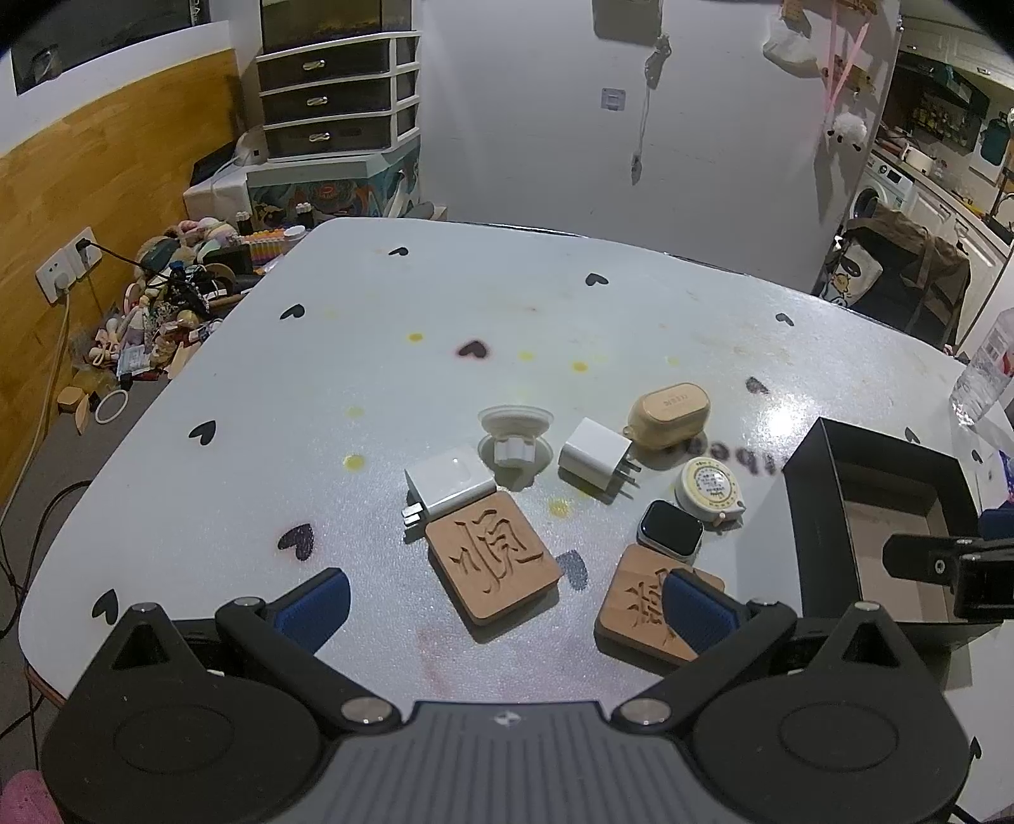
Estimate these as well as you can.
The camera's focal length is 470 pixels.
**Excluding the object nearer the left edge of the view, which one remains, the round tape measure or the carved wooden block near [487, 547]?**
the round tape measure

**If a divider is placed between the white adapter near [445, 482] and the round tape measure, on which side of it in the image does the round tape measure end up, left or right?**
right

